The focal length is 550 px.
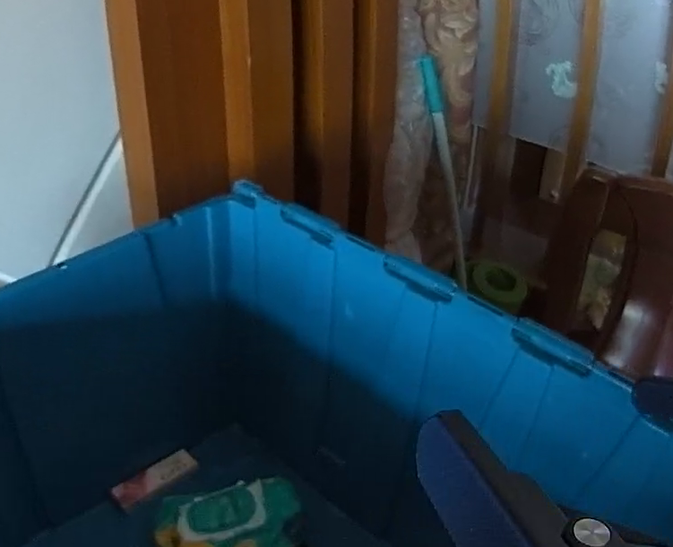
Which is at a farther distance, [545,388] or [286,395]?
[286,395]

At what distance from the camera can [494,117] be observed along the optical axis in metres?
1.320

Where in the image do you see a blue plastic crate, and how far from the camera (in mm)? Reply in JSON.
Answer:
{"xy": [115, 322], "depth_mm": 480}

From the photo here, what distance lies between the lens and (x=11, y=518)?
451 mm

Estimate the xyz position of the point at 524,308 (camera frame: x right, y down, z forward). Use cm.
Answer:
(45.5, 8.5, 127.3)

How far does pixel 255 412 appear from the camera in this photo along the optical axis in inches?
24.87

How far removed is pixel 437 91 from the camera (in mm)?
1012

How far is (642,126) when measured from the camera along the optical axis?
1.135 metres

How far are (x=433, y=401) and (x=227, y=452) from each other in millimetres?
294

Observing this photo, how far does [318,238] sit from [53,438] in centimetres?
31.5

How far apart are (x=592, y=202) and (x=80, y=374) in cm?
89.0

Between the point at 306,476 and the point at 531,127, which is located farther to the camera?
the point at 531,127

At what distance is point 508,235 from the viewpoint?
1.593 m

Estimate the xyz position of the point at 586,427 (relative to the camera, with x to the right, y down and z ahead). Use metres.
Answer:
(0.184, 0.107, 0.359)

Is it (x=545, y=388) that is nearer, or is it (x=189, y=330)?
(x=545, y=388)

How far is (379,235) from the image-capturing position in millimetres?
1036

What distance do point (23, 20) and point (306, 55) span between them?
0.368 meters

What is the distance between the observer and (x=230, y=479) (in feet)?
1.961
